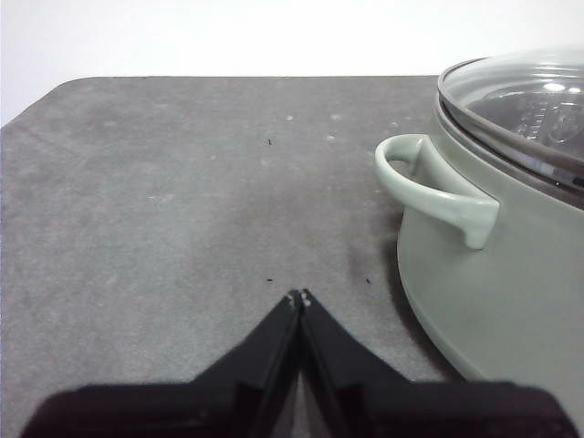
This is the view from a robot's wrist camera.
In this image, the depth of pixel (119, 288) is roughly 29.7 cm.
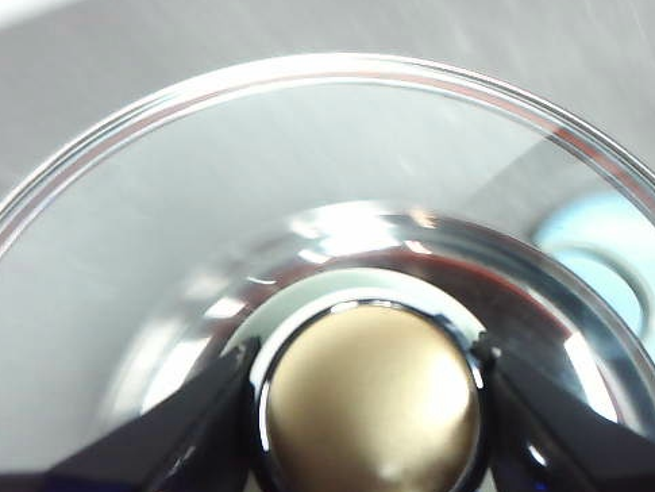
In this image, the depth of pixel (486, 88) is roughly 18.2 cm.
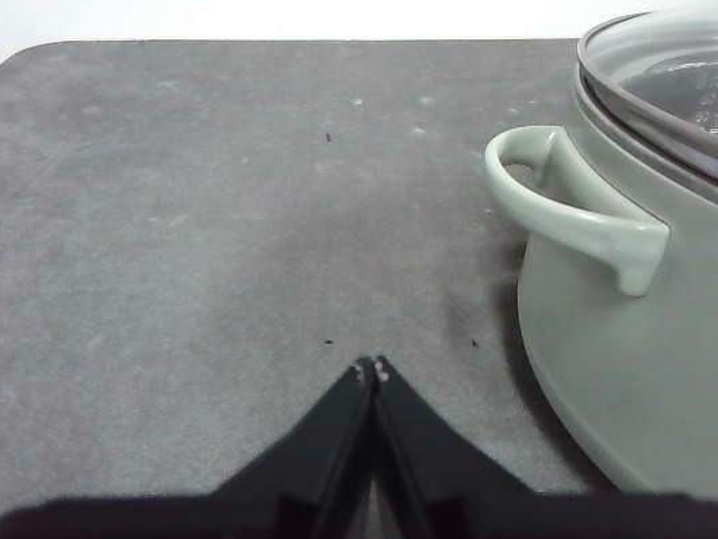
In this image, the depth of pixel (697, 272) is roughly 16.6 cm.
